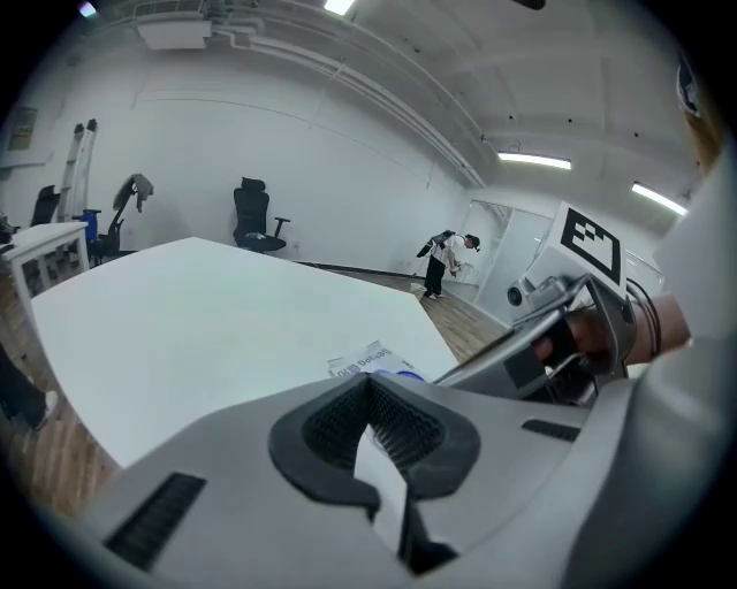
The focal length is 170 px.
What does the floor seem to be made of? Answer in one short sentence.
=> The floor seems to be made of wood or wood-look planks.
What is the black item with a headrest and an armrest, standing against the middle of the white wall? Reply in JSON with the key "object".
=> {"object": "office chair"}
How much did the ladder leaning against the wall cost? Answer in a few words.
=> Can't tell from the photo.
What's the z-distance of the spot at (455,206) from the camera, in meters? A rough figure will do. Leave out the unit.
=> 3.9
